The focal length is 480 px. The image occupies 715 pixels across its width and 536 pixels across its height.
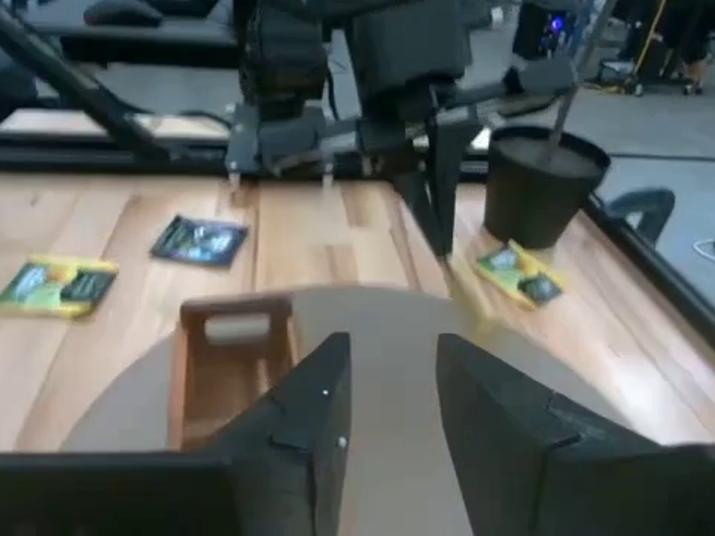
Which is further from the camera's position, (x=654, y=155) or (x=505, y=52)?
(x=505, y=52)

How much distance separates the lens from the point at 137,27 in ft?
2.636

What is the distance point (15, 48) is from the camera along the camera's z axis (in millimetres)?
465

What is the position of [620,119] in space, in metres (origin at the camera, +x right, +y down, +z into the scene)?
(1.897, -1.069, 3.496)

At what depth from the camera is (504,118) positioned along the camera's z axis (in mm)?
306

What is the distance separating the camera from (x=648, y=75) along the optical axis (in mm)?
3961

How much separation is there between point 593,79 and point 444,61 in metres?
4.621

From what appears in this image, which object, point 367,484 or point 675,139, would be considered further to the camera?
point 675,139

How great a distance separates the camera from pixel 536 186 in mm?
453

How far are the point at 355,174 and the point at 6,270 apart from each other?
36.5 cm

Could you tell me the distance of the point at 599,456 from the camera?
0.056 meters

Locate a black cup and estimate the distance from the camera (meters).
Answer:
(545,177), 0.443 meters

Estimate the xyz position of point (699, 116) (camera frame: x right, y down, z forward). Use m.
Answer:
(2.627, -1.162, 3.719)

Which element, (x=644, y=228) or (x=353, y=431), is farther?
(x=644, y=228)

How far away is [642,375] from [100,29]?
883 millimetres

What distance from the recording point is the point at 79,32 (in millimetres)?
757

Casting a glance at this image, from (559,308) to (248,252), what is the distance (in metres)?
0.291

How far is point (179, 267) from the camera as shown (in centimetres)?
42.9
